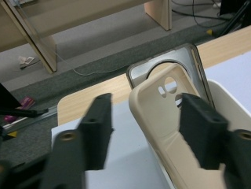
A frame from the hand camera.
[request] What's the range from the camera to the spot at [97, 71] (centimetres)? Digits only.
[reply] 152.3
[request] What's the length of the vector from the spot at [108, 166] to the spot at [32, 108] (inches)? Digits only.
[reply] 53.0
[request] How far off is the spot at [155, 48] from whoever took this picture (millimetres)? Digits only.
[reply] 1553
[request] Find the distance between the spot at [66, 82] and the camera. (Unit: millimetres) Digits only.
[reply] 1510
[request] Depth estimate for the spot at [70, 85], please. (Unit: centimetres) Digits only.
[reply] 147.5
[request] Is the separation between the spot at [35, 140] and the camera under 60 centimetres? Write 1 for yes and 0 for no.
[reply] 0
